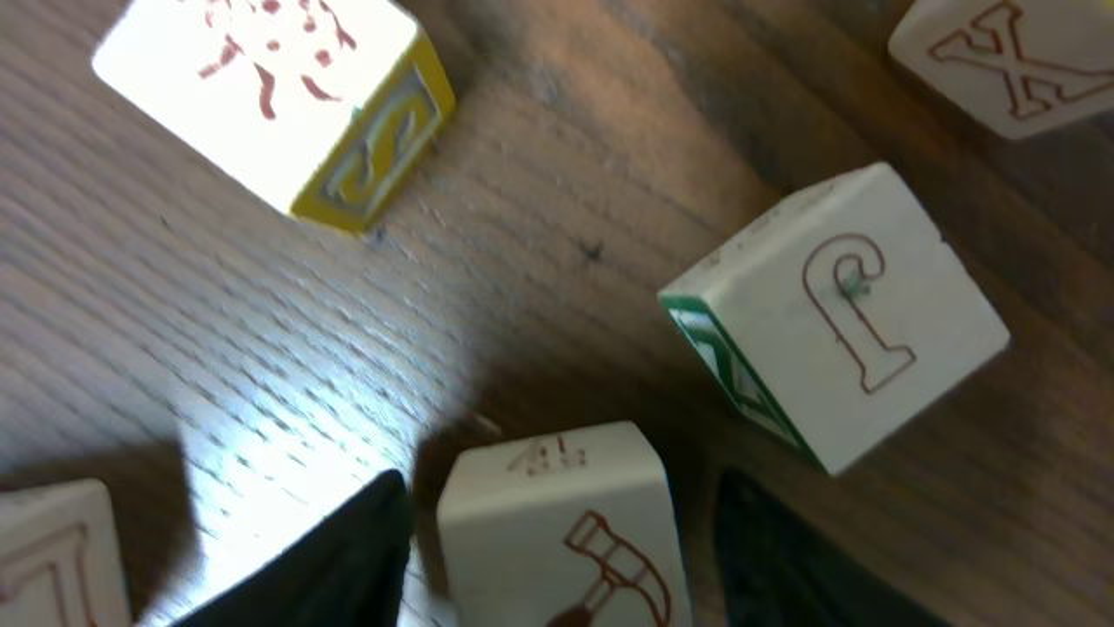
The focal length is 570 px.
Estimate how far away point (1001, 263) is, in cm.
10.2
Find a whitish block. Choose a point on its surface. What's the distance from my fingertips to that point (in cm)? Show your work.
Where the fingertips would meet: at (550, 518), depth ≈ 9.5 cm
Whitish block: at (554, 507), depth ≈ 7.3 cm
Ahead = object depth - fingertip depth = 7.3 - 9.5 = -2.2 cm
Right of the fingertips ≈ 0.1 cm
Down from the fingertips ≈ -0.9 cm
Distance = √(ahead² + right² + down²) = √((-2.2)² + 0.1² + (-0.9)²) = 2.4 cm
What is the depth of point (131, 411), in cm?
10.0
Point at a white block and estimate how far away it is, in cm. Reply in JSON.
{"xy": [1015, 54], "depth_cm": 8.5}
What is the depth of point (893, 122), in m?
0.101
